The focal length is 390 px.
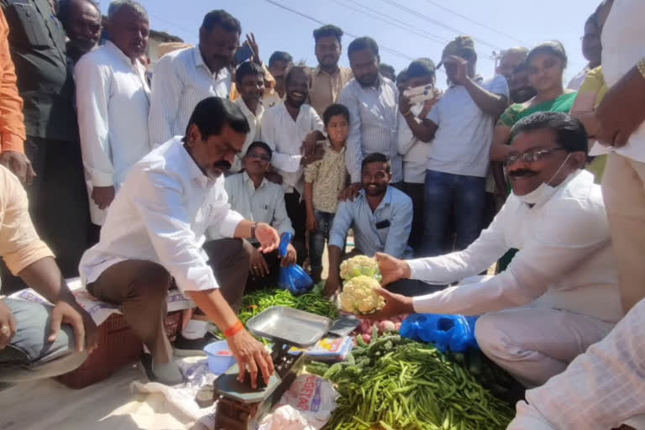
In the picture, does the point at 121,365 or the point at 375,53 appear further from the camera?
the point at 375,53

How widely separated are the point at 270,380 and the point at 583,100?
3.13m

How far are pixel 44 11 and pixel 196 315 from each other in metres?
2.61

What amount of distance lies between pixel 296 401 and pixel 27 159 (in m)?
2.48

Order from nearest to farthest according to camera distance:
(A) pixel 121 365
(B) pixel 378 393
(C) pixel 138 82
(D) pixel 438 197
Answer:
1. (B) pixel 378 393
2. (A) pixel 121 365
3. (C) pixel 138 82
4. (D) pixel 438 197

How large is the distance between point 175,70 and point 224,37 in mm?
552

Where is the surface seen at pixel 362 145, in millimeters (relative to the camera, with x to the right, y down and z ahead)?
(453, -786, 4461)

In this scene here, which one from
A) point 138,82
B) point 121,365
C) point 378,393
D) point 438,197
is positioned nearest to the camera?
point 378,393

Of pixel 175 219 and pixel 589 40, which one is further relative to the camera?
pixel 589 40

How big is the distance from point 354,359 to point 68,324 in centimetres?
169

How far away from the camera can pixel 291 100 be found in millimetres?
4484

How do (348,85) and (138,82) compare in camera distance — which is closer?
(138,82)

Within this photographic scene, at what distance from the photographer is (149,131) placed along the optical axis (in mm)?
3412

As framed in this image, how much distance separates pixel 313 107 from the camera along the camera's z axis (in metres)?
5.08

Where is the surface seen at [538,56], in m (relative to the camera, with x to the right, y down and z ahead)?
(1.99, -1.45, 3.61)

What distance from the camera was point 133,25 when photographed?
339 centimetres

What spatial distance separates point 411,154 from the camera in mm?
4500

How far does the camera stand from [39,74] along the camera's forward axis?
299 cm

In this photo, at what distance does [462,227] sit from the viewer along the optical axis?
13.5ft

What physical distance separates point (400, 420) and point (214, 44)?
3.37 metres

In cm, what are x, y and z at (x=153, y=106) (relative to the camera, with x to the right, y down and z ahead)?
(-146, -94, 340)

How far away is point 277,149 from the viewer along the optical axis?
4562 millimetres

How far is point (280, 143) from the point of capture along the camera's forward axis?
14.8ft
